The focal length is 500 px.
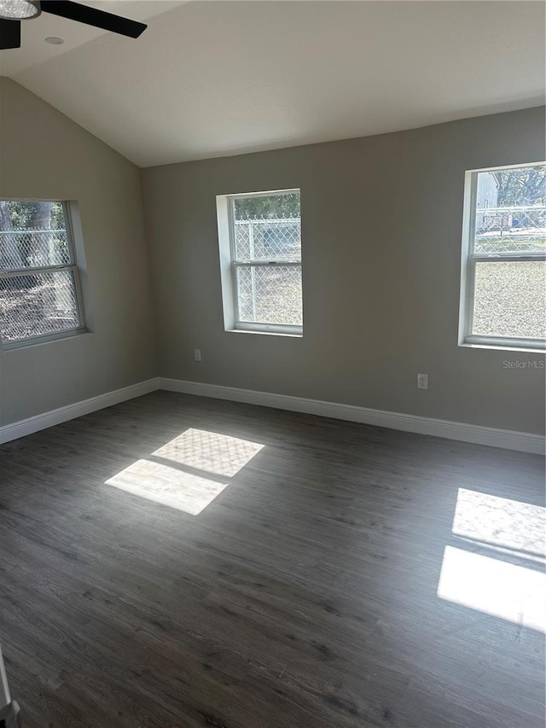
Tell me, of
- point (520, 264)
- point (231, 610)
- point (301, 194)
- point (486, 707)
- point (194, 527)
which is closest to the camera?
point (486, 707)

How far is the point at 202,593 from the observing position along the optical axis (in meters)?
2.21

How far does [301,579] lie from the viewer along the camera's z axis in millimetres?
2281

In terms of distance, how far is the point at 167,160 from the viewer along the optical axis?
14.8 ft

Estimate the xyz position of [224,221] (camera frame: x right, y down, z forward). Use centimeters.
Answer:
(-44, -129, 452)

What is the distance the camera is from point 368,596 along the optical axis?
216 centimetres

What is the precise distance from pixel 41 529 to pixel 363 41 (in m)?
3.18

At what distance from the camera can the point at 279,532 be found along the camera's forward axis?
2635 mm

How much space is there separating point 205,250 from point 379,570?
10.6 ft

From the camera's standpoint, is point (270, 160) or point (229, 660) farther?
point (270, 160)

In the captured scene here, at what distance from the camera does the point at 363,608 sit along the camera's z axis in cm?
209

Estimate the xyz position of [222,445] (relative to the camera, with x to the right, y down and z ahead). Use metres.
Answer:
(-0.38, 0.61, 3.74)

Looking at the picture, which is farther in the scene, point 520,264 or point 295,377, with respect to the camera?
point 295,377

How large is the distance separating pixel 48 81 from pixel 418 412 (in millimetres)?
3679

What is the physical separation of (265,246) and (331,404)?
1504 millimetres

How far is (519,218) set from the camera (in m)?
3.27

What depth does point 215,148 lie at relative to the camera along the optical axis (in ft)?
13.6

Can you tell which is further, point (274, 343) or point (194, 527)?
point (274, 343)

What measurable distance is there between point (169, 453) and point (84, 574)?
4.36 ft

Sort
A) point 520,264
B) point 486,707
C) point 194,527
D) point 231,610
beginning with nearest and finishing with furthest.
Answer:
point 486,707
point 231,610
point 194,527
point 520,264

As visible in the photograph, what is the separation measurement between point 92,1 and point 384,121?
6.15ft

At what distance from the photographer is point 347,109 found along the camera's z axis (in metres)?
3.30

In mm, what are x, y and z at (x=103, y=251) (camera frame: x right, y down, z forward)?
(-1538, -1022, 4531)
